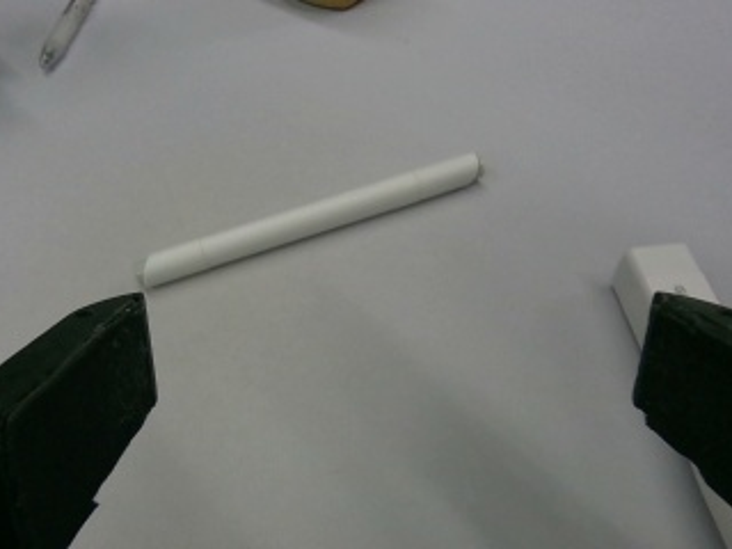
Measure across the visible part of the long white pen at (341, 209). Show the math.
True span: about 14.4 cm
Endpoints: (139, 274), (479, 165)
Span in the image = sqrt((479 - 139)^2 + (274 - 165)^2) = 357 px
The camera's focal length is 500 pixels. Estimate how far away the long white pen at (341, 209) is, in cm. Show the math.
Distance = focal length * true span / span in the image = 500 * 14.4 / 357 = 20.2 cm
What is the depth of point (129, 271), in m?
0.21
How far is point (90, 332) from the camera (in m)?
0.07
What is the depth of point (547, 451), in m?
0.14
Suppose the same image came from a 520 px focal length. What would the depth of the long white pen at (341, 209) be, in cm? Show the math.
Distance = focal length * true span / span in the image = 520 * 14.4 / 357 = 21.0 cm
